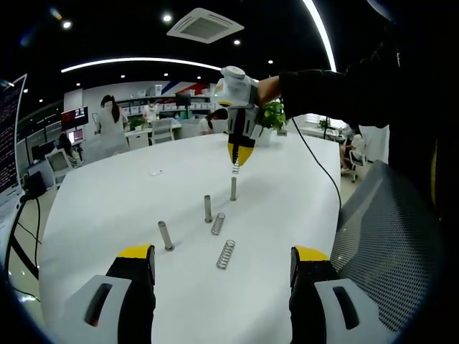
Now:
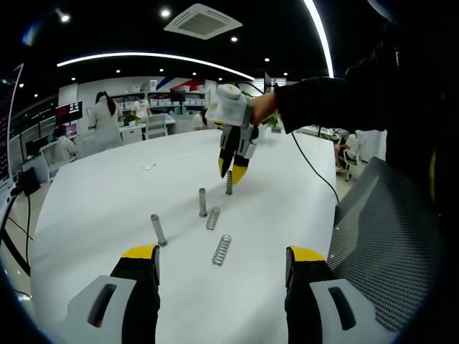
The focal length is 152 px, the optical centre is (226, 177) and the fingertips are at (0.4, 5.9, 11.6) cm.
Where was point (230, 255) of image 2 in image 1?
[233, 260]
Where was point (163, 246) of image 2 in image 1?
[170, 250]
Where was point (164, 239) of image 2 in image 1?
[171, 244]
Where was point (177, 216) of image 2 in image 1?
[183, 222]
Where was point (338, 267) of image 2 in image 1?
[341, 271]
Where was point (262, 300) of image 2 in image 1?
[266, 302]
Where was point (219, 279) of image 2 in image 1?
[223, 283]
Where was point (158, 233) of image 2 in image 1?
[165, 238]
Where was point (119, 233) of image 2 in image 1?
[126, 239]
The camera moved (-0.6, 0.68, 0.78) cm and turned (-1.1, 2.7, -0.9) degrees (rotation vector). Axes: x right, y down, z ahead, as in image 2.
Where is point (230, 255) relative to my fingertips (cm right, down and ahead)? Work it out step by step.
Match in image 1: (233, 260)
Lens distortion: too large to triangulate
Depth ≈ 20.3 cm
Right of the camera ≈ 0.5 cm
Down from the camera ≈ 11.5 cm
Offset = (right, down, depth) - fingertips = (0.5, 11.5, 20.3) - (0.4, 5.9, 11.6) = (0.1, 5.6, 8.7) cm
Between the fingers? no
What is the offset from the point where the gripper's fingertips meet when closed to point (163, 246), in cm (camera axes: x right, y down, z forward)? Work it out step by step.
Match in image 1: (170, 250)
Lens distortion: too large to triangulate
Depth ≈ 20.8 cm
Right of the camera ≈ -10.0 cm
Down from the camera ≈ 10.8 cm
Offset = (right, down, depth) - fingertips = (-10.0, 10.8, 20.8) - (0.4, 5.9, 11.6) = (-10.4, 4.9, 9.2) cm
Between the fingers? no
